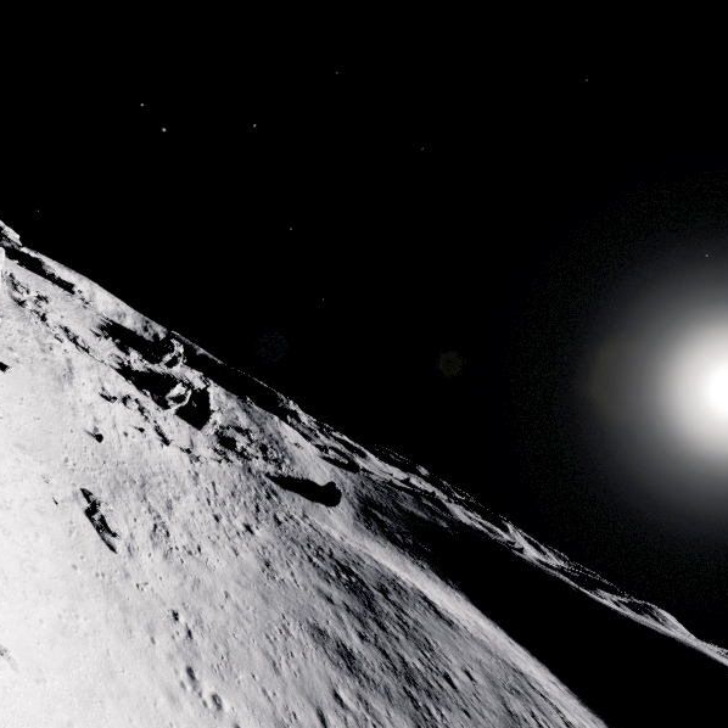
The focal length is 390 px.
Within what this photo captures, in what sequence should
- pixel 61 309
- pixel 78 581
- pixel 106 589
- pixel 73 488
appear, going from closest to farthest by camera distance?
pixel 78 581
pixel 106 589
pixel 73 488
pixel 61 309

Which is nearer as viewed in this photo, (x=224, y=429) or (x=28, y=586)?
(x=28, y=586)

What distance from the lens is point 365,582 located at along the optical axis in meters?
32.6

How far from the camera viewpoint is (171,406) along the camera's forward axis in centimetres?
3949

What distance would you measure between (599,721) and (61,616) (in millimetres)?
41840

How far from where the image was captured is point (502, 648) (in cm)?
3603

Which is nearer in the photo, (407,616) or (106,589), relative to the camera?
(106,589)

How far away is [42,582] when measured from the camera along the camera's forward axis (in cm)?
1052

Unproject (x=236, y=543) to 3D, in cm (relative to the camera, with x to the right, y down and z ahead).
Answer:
(-843, 1195, 2630)

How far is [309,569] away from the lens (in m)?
29.4

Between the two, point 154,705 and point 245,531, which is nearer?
point 154,705

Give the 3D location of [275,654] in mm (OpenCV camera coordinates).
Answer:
(-3923, 12968, 17711)

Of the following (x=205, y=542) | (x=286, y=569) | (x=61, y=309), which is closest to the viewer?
(x=205, y=542)

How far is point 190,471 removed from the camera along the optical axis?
32.4 meters

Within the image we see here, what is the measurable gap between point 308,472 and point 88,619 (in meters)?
47.2

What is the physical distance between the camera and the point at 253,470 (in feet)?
146

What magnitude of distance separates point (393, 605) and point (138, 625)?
22.7 metres

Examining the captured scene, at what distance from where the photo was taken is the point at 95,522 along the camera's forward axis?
54.3 feet

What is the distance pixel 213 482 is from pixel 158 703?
24368mm

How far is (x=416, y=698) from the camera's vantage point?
21064 mm

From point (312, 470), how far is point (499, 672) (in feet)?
118

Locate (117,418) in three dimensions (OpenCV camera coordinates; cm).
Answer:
(-1829, 405, 2949)

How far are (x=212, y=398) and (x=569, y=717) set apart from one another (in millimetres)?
45565
